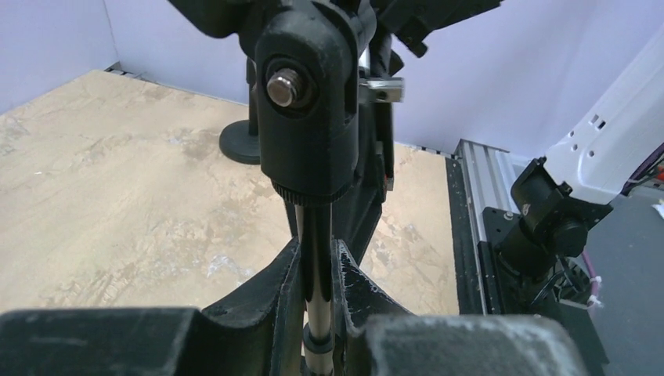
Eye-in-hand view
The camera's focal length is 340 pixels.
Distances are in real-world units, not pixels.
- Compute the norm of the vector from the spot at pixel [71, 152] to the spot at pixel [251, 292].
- Approximately 53.5 cm
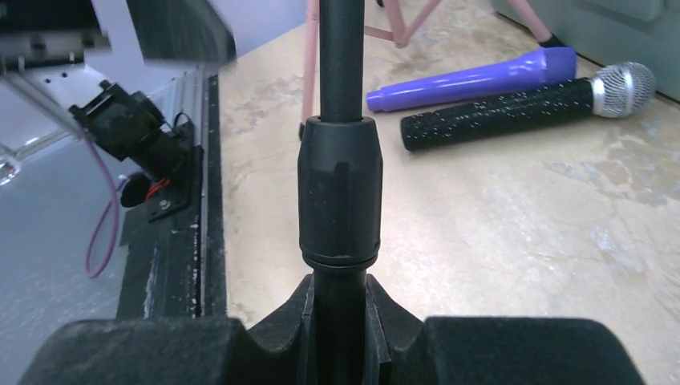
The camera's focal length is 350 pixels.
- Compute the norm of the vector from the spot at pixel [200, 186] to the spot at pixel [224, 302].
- Approximately 20.3 cm
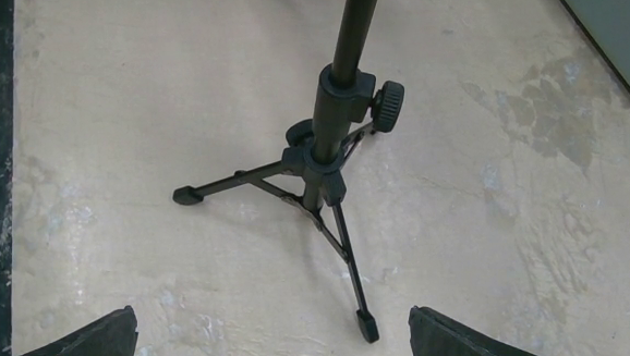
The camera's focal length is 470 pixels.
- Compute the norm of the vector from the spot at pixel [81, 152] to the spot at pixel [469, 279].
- Approximately 30.3 cm
